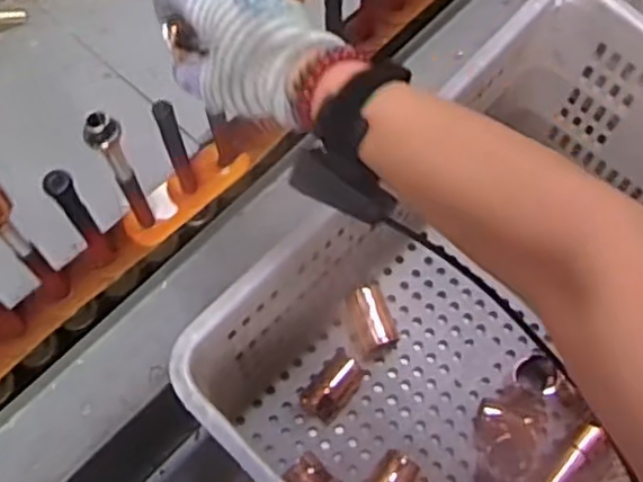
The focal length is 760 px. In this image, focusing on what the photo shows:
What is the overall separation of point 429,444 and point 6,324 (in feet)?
1.525

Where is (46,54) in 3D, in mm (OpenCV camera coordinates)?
(-310, -210, 851)

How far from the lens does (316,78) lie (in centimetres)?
46.8

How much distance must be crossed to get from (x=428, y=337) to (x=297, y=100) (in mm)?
490

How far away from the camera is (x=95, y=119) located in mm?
576

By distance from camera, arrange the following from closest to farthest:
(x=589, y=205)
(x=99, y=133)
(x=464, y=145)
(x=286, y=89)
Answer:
(x=589, y=205)
(x=464, y=145)
(x=286, y=89)
(x=99, y=133)

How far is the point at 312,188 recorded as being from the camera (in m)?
0.520

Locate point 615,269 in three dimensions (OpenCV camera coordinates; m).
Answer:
(0.134, 0.013, 0.352)

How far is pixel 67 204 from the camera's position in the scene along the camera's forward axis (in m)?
0.618

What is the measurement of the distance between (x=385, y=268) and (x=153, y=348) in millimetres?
321

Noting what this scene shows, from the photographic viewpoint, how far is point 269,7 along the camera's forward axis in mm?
505

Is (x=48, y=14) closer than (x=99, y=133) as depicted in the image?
No

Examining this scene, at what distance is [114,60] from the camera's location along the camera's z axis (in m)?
0.853

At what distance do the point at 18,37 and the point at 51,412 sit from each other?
1.429ft

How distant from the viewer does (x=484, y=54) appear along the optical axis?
708 millimetres

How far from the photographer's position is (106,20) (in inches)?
33.99

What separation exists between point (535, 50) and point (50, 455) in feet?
2.080

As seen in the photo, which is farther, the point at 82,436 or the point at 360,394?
the point at 360,394

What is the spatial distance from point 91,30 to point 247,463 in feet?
1.774

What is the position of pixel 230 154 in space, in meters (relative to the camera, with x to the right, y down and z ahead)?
(-0.091, -0.086, 0.761)

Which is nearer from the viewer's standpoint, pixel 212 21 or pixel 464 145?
pixel 464 145

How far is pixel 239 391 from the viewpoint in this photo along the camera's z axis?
2.798ft

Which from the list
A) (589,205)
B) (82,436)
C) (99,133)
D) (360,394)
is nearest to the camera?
(589,205)
